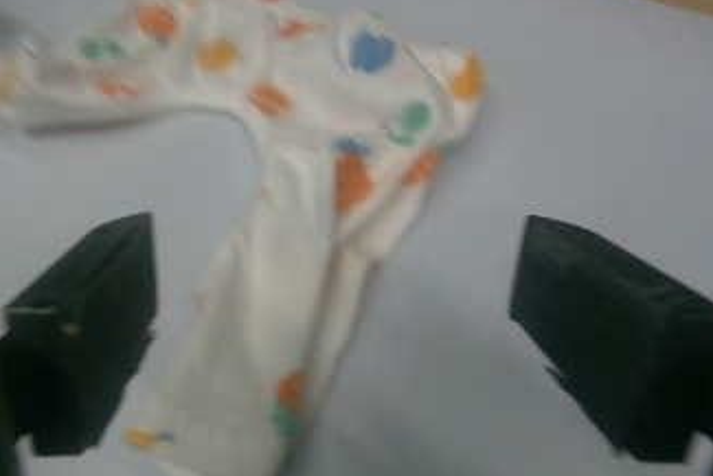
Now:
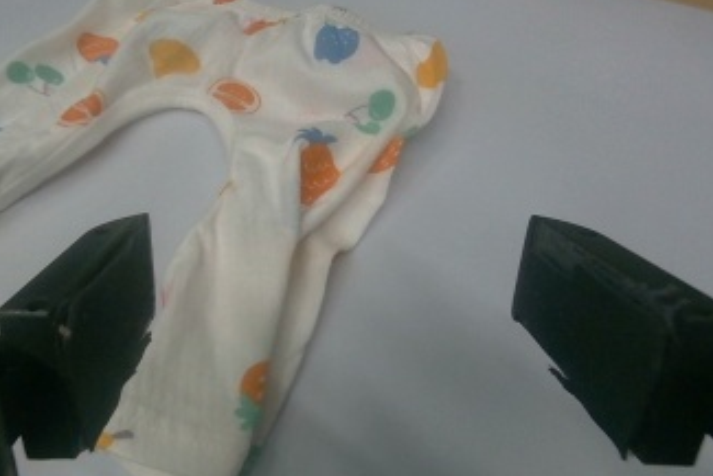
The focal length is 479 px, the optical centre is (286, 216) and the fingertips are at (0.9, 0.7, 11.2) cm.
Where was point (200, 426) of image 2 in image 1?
[238, 432]
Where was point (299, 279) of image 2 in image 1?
[333, 289]
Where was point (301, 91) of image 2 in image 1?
[336, 99]
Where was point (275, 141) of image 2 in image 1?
[310, 149]
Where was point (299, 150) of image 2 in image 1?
[334, 160]
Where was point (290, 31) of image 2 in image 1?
[327, 38]
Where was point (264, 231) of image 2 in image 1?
[299, 240]
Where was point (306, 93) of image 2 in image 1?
[341, 101]
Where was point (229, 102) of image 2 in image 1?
[264, 106]
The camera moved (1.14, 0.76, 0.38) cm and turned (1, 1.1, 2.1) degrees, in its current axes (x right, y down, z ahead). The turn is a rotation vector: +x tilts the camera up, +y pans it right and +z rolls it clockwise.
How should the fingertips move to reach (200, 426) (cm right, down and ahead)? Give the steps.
Same point in image 1: (238, 432)
Lens distortion: small
Without the rotation = (238, 432) rotated by (-1, -1.1, -2.1) degrees = (236, 444)
Parallax in x = 236 − 200 = 36 px
Pixels from centre = 236 − 286 = -50 px
Depth = (focal length × move right − pixels from centre × move ahead) / parallax = (479 × 1.14 − (-50) × 0.38) / 36 = (546.06 − (-19)) / 36 = 565.06 / 36 = 15.7 cm
Right of the camera = (x − centre x) × depth / focal length = (200 − 286) × 15.7 / 479 = -2.8 cm
Down from the camera = (y − centre y) × depth / focal length = (426 − 216) × 15.7 / 479 = 6.9 cm
From the fingertips = (right, down, depth) − fingertips = (-2.8, 6.9, 15.7) − (0.9, 0.7, 11.2) = (-3.7, 6.2, 4.5) cm
If I closed now, would that point be between the fingertips? no
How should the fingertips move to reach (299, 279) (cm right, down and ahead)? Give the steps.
Same point in image 1: (333, 289)
Lens distortion: small
Without the rotation = (333, 289) rotated by (-1, -1.1, -2.1) degrees = (327, 296)
Parallax in x = 327 − 299 = 28 px
Pixels from centre = 327 − 286 = 41 px
Depth = (focal length × move right − pixels from centre × move ahead) / parallax = (479 × 1.14 − 41 × 0.38) / 28 = (546.06 − 15.58) / 28 = 530.48 / 28 = 18.9 cm
Right of the camera = (x − centre x) × depth / focal length = (299 − 286) × 18.9 / 479 = 0.5 cm
Down from the camera = (y − centre y) × depth / focal length = (279 − 216) × 18.9 / 479 = 2.5 cm
From the fingertips = (right, down, depth) − fingertips = (0.5, 2.5, 18.9) − (0.9, 0.7, 11.2) = (-0.4, 1.8, 7.7) cm
If I closed now, would that point be between the fingertips? no
